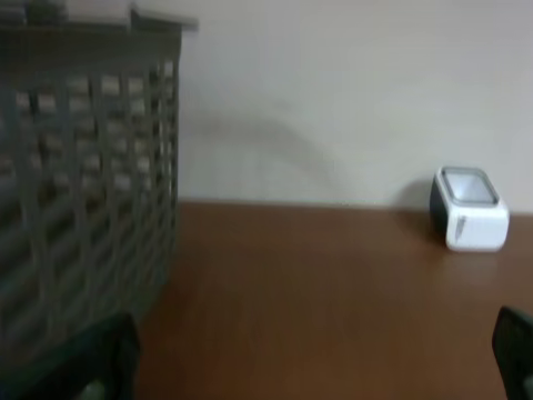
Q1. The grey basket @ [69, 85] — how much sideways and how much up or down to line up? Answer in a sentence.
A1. It needs 13.4 centimetres left and 4.4 centimetres up.

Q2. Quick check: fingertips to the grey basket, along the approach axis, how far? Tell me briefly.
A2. 12.9 centimetres or so.

